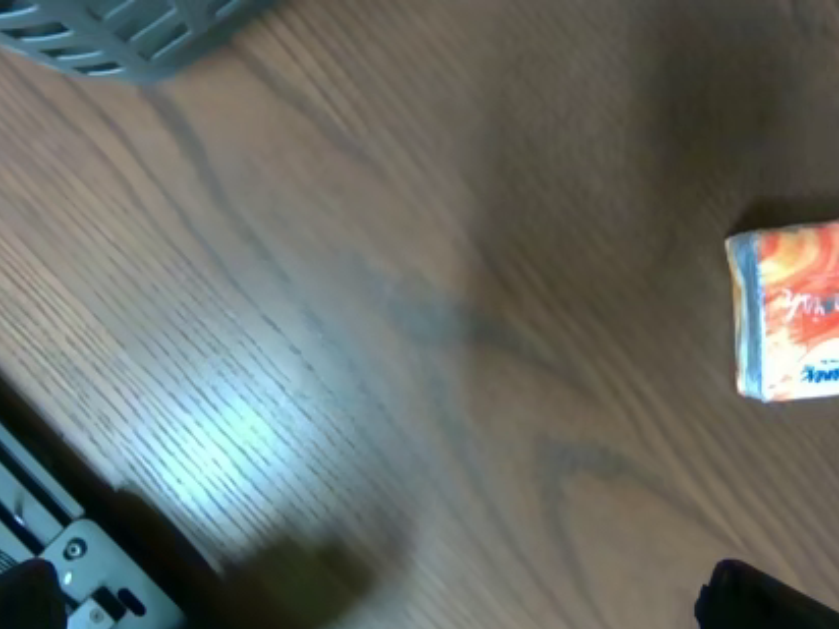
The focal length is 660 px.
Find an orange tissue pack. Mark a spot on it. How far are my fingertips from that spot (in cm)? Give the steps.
Where the fingertips would meet: at (368, 602), depth ≈ 9.5 cm
Orange tissue pack: at (803, 265), depth ≈ 27.1 cm
Ahead = object depth - fingertip depth = 27.1 - 9.5 = 17.6 cm
Right of the fingertips ≈ 17.8 cm
Down from the fingertips ≈ -7.6 cm
Straight-line distance = √(ahead² + right² + down²) = √(17.6² + 17.8² + (-7.6)²) = 26.2 cm
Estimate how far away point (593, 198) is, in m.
0.30
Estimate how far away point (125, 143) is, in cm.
31.1
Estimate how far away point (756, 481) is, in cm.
31.0
